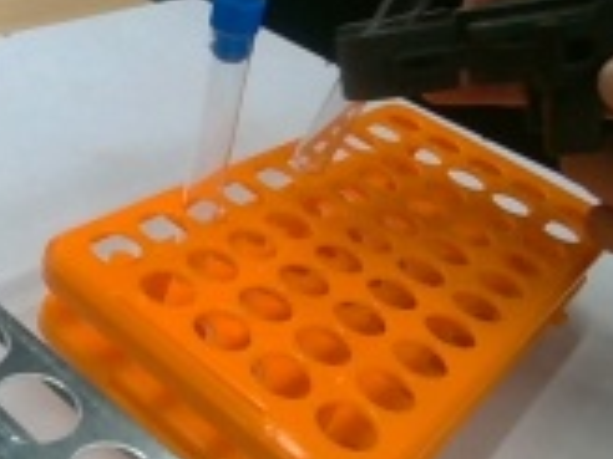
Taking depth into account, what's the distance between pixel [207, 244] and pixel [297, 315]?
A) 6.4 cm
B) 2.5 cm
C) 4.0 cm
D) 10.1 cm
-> C
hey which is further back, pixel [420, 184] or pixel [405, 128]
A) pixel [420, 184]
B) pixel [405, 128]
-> B
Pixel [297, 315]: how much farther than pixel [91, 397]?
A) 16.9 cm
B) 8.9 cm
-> B
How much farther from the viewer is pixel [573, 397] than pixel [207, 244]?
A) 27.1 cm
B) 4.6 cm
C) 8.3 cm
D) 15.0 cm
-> C
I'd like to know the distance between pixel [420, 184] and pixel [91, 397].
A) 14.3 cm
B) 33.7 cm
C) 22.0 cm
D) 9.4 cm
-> C
